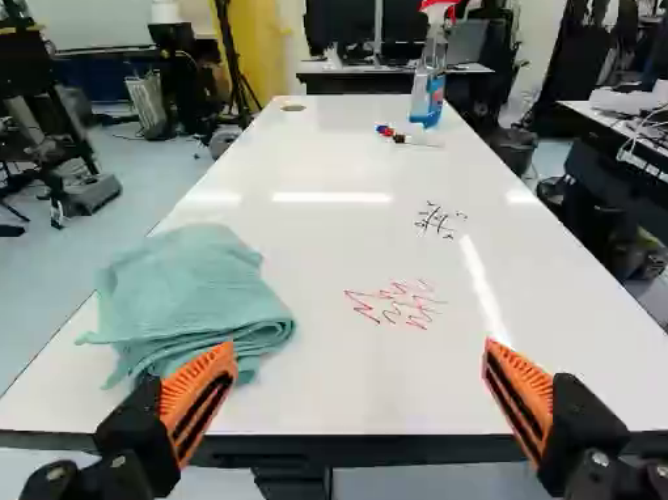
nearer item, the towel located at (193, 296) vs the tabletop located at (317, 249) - The towel
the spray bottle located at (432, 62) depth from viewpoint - 30.5 inches
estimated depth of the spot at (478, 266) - 14.3 inches
